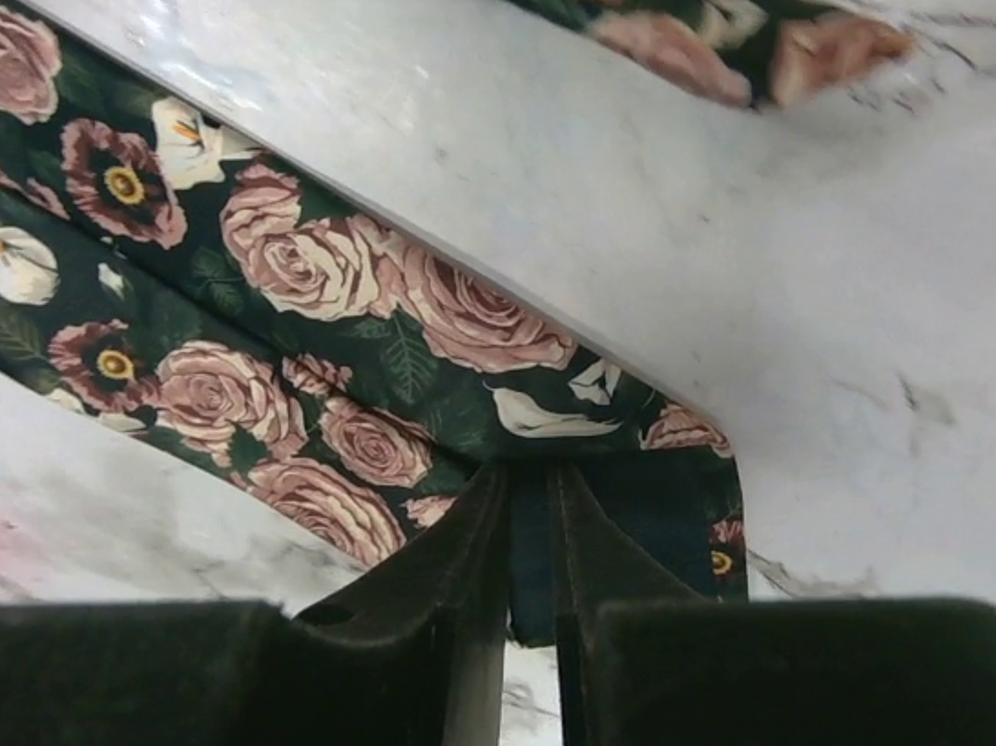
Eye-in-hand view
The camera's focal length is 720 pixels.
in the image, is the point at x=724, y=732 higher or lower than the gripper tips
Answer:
lower
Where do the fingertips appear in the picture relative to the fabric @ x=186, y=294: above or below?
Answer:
below
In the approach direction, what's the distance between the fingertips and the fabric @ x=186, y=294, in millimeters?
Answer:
22 mm
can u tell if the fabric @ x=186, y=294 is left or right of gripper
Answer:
left
